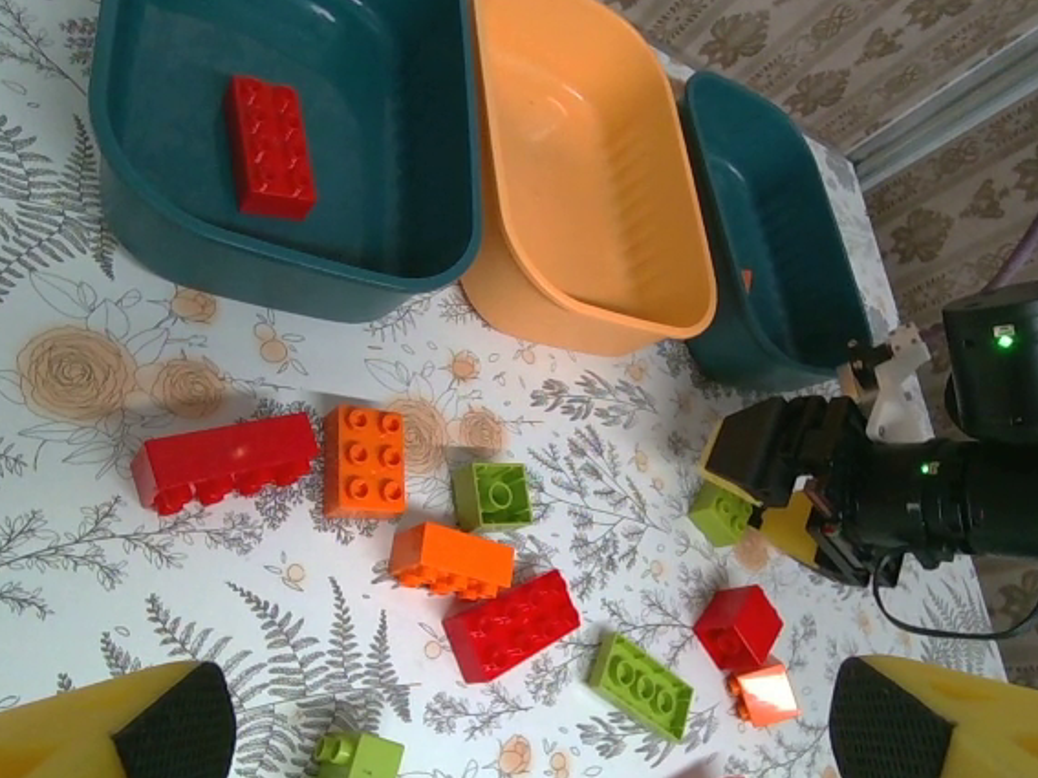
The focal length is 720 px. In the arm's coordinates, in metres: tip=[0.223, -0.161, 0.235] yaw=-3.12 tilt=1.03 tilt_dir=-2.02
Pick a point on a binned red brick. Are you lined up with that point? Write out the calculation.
Binned red brick: pixel (271, 143)
Where the gripper would land if it went straight down: (163, 731)
Gap right in the picture ~ -0.004 m
Gap up in the picture ~ 0.255 m
Picture right, in the arm's axes = (cos(yaw), sin(yaw)) = (cos(-3.12), sin(-3.12)) = (-1.000, -0.022)
Picture up, in the arm's axes = (-sin(yaw), cos(yaw)) = (0.022, -1.000)
Move = gap right * picture right + gap up * picture up = -0.004 * (-1.000, -0.022) + 0.255 * (0.022, -1.000) = (0.010, -0.255) m
Target = tip + move = (0.223, -0.161) + (0.010, -0.255) = (0.233, -0.416) m
Length of the move = sqrt(0.010**2 + (-0.255)**2) = 0.255 m
Lined up (within 0.02 m)? 0.255 >= 0.02, so no
